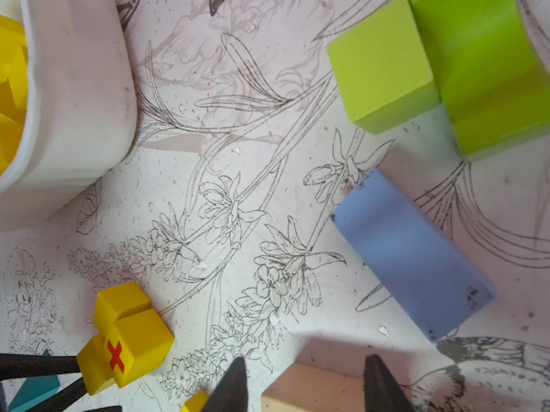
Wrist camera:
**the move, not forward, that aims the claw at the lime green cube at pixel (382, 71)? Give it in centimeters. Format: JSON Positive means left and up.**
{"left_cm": -2.5, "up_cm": 8.2}

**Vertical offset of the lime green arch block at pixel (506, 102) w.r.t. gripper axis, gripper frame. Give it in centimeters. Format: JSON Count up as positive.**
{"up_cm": 7.6}

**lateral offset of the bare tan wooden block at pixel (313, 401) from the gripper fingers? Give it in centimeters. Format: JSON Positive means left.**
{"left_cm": -0.3}

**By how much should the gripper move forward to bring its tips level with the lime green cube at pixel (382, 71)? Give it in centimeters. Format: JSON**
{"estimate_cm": 4.5}

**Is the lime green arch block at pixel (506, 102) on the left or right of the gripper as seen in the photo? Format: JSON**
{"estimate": "right"}

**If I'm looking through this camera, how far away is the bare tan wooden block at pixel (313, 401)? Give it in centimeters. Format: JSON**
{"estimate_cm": 12.4}

